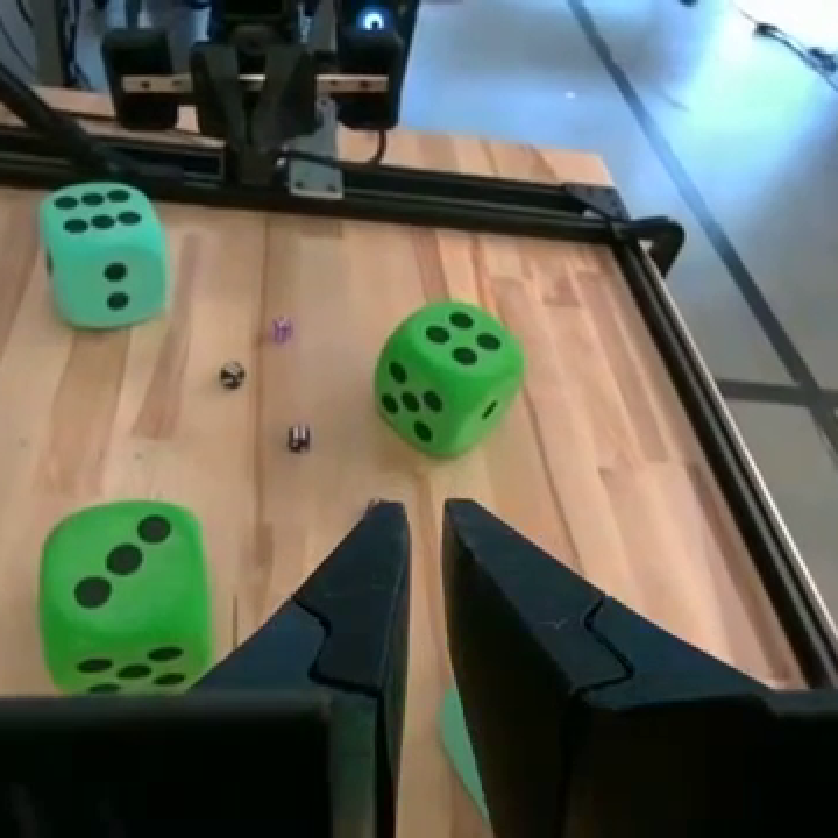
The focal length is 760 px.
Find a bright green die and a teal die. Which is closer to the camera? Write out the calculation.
Bright green die: at (124, 585), depth ≈ 36.3 cm
Teal die: at (98, 217), depth ≈ 54.2 cm
Depths: 36.3 < 54.2
Answer: bright green die
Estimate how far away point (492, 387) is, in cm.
50.8
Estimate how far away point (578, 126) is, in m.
2.944
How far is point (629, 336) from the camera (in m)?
0.681
